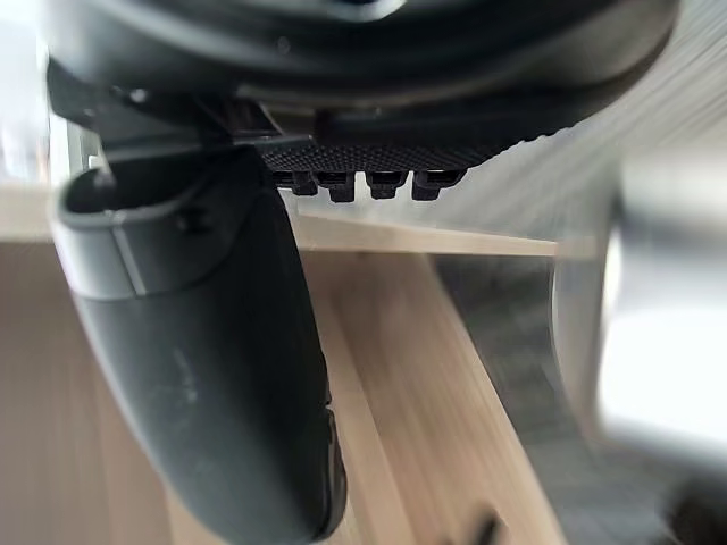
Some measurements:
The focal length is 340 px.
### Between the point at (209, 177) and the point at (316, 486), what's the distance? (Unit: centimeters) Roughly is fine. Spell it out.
Six centimetres.

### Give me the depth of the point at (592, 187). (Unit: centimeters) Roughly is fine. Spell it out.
Sixty-one centimetres.

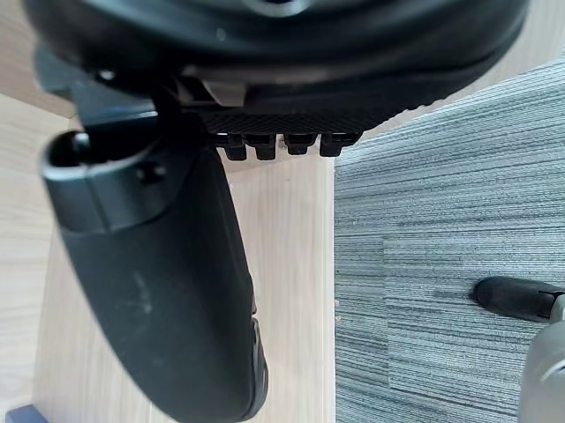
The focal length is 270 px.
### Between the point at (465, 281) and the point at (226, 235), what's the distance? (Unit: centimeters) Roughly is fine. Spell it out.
Sixty centimetres.

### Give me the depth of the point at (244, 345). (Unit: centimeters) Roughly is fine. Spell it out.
Eight centimetres.

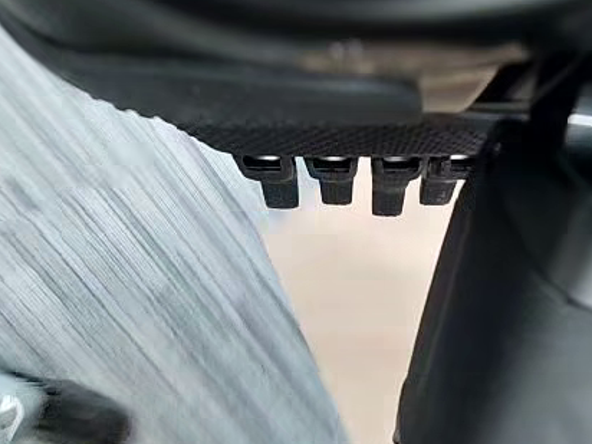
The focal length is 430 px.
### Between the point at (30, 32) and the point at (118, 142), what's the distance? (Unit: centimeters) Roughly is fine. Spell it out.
Sixty-three centimetres.

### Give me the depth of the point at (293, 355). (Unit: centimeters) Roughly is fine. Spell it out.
Sixty-seven centimetres.

